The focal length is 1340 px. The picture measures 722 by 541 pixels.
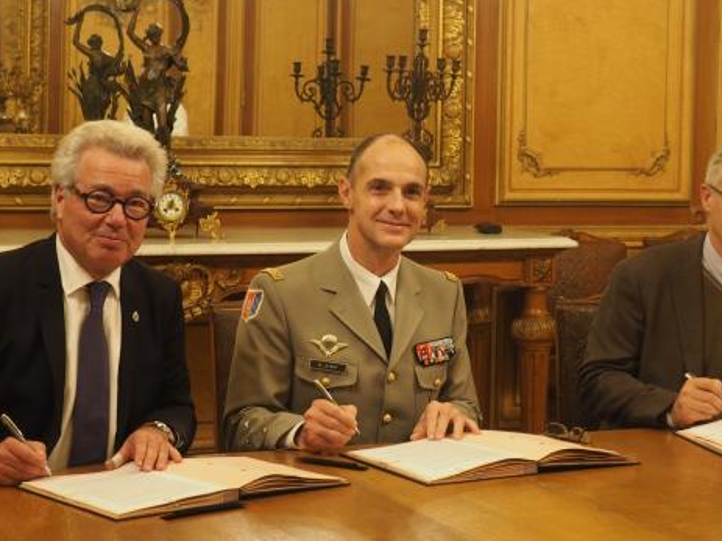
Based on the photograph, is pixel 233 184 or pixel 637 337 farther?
pixel 233 184

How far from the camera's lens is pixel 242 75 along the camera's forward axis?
194 inches

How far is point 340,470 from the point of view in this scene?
214cm

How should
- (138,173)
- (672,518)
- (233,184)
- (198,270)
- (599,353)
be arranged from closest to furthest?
(672,518) → (138,173) → (599,353) → (198,270) → (233,184)

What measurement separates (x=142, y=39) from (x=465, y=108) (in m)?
1.35

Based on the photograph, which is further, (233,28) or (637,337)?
(233,28)

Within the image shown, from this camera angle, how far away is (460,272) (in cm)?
444

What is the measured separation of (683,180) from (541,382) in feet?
4.67

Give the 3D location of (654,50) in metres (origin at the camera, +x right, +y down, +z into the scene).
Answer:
(1.21, -0.91, 5.50)

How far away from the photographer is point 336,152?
498cm

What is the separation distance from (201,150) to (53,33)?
2.12ft

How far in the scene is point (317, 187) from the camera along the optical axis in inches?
195

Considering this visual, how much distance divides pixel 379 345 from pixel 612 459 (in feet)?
1.90

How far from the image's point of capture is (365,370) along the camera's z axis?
2.60 m

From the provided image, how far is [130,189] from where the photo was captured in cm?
237

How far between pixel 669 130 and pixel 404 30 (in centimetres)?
123

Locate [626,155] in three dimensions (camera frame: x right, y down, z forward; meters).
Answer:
(1.09, -0.48, 5.51)

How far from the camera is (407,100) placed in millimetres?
4981

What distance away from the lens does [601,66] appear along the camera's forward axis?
545cm

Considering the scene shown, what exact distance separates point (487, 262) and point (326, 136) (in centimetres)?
90

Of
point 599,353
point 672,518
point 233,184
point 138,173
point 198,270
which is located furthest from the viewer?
point 233,184

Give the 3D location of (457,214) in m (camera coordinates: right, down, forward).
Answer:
(0.38, -0.22, 5.28)

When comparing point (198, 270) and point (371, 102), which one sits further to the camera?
point (371, 102)
